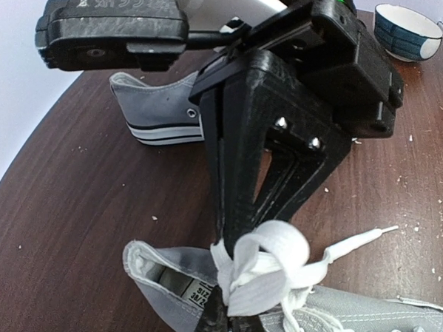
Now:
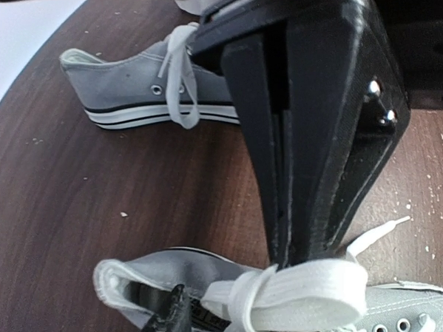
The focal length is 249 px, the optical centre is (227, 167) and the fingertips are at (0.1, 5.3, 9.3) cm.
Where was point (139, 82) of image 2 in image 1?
[176, 105]
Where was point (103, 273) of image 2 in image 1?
[131, 251]
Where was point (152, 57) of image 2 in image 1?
[189, 85]
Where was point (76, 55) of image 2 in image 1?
[124, 77]
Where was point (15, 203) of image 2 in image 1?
[57, 200]
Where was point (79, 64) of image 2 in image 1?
[126, 86]
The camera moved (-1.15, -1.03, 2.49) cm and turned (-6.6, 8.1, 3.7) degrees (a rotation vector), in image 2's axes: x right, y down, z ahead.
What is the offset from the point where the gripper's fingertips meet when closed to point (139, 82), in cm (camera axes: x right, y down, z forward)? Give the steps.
In image 1: (176, 105)
Lens distortion: too large to triangulate
Estimated depth: about 17.1 cm
Right of the camera: about -6.6 cm
Down from the camera: about -6.4 cm
From the fingertips = (right, down, depth) - fingertips = (-6.6, -6.4, 17.1) - (0.1, 5.3, 9.3) = (-6.7, -11.7, 7.8) cm
Would the fingertips close on that exact spot? no
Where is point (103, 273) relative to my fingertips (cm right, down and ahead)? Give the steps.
In image 1: (131, 251)
Lens distortion: too large to triangulate
Estimated depth: about 8.7 cm
Right of the camera: about -5.1 cm
Down from the camera: about 4.3 cm
From the fingertips = (right, down, depth) - fingertips = (-5.1, 4.3, 8.7) - (0.1, 5.3, 9.3) = (-5.2, -1.0, -0.6) cm
Would the fingertips close on that exact spot? no
